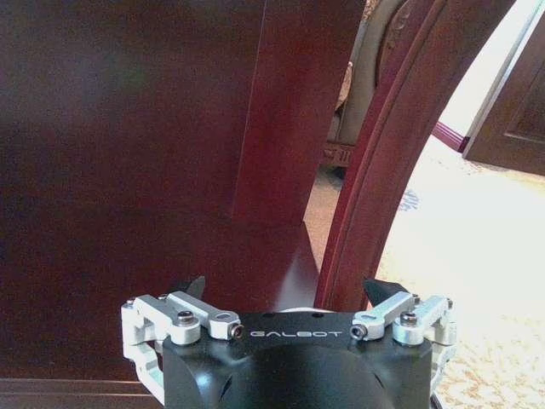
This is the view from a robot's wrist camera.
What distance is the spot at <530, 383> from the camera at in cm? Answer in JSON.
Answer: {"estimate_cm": 64.4}
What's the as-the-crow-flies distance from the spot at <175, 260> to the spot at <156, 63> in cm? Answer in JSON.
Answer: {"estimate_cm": 38.6}
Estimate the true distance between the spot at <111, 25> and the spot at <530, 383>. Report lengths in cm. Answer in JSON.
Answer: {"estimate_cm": 103.9}
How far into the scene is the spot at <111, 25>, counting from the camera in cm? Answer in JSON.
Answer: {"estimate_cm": 59.0}
